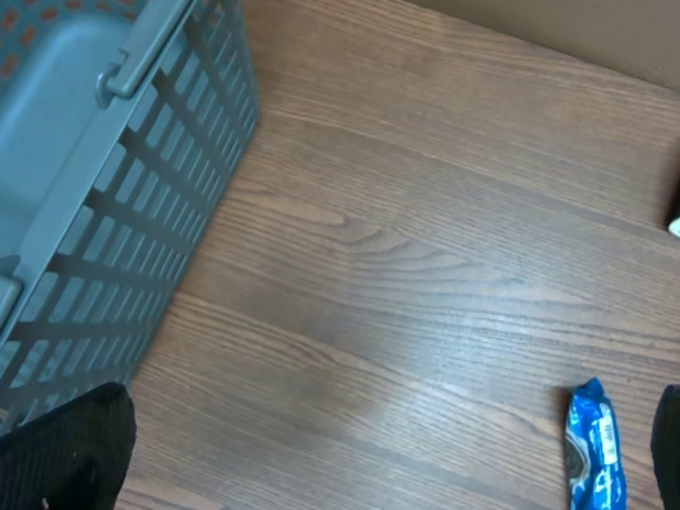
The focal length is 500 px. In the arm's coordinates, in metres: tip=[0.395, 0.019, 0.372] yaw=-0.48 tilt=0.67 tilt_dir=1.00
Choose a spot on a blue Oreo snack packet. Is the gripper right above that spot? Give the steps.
Blue Oreo snack packet: pixel (594, 469)
Where the gripper would land: (357, 360)
Error right in the picture ~ 0.207 m
Error up in the picture ~ -0.092 m
Picture right, in the arm's axes = (cos(yaw), sin(yaw)) = (cos(-0.48), sin(-0.48)) = (0.887, -0.462)
Picture up, in the arm's axes = (-sin(yaw), cos(yaw)) = (0.462, 0.887)
Move = error right * picture right + error up * picture up = 0.207 * (0.887, -0.462) + (-0.092) * (0.462, 0.887) = (0.141, -0.177) m
Target = tip + move = (0.395, 0.019) + (0.141, -0.177) = (0.536, -0.158) m
Distance to move = sqrt(0.141**2 + (-0.177)**2) = 0.226 m
Lined up (within 0.02 m)? 0.226 >= 0.02, so no
